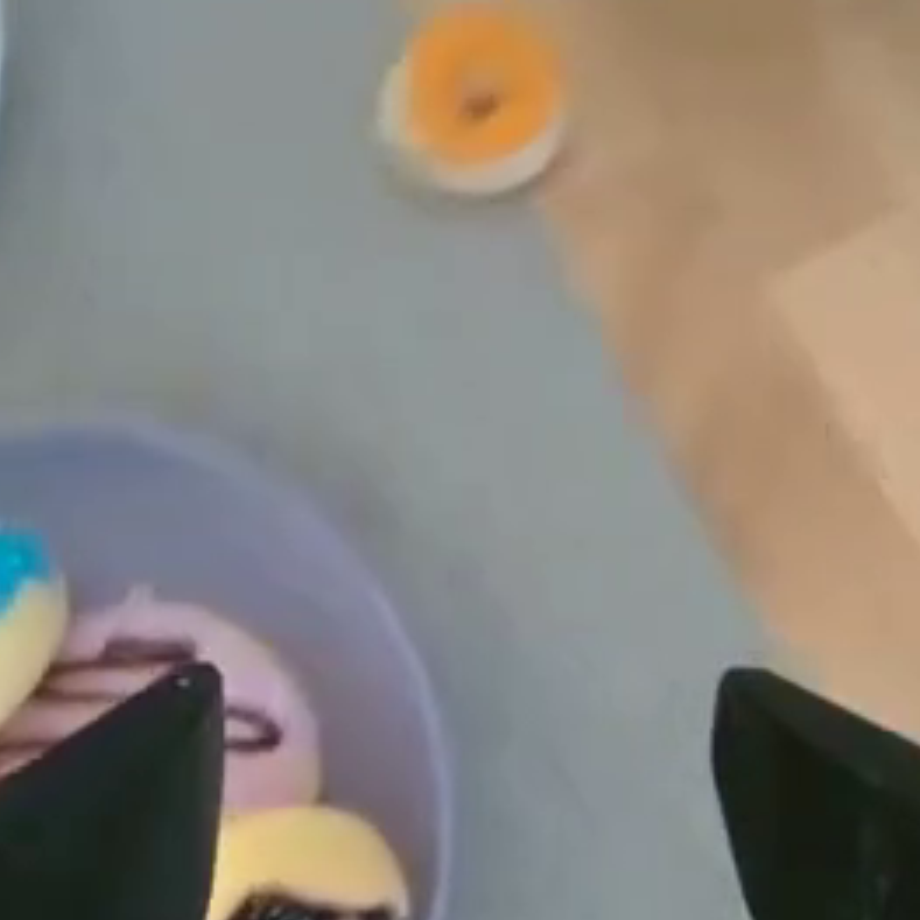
the orange mini donut near (473, 82)_width (metres) = 0.050
